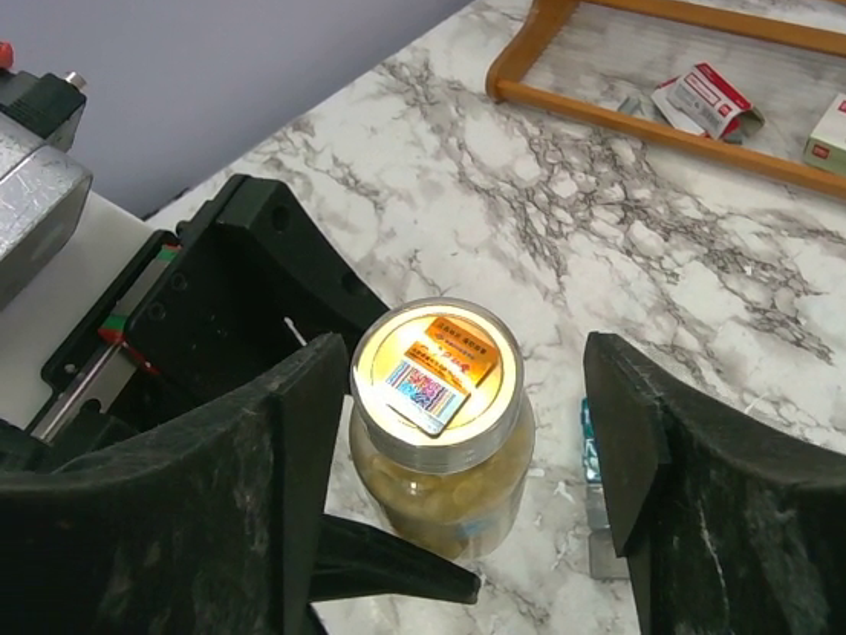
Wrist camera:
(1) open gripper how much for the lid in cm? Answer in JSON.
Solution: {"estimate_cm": 4}
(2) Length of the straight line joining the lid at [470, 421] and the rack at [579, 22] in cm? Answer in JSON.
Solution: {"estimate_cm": 62}
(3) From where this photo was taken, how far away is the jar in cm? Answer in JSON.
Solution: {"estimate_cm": 15}
